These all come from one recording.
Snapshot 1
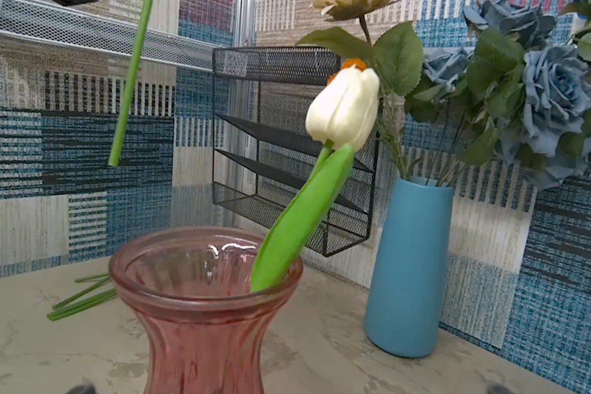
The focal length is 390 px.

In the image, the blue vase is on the right.
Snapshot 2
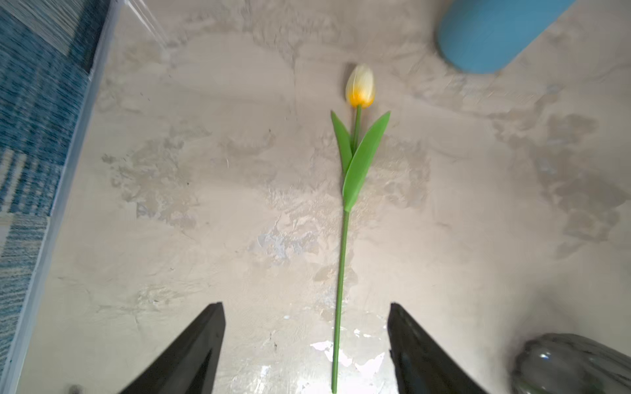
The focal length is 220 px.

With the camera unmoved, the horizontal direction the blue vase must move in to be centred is left.
